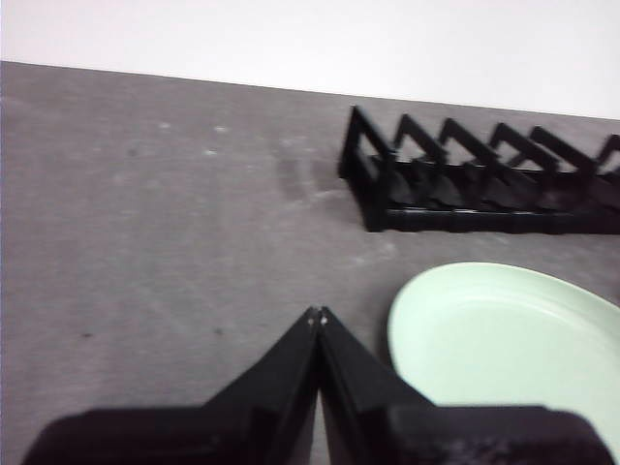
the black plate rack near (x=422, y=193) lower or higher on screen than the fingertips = higher
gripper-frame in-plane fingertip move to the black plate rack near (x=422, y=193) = right: 3.7 inches; down: 1.4 inches
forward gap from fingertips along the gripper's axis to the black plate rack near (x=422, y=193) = 11.1 inches
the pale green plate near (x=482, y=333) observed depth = 12.1 inches
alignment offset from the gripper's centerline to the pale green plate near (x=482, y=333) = right: 4.5 inches; down: 4.0 inches
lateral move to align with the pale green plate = right: 4.5 inches
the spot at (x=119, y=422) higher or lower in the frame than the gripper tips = lower
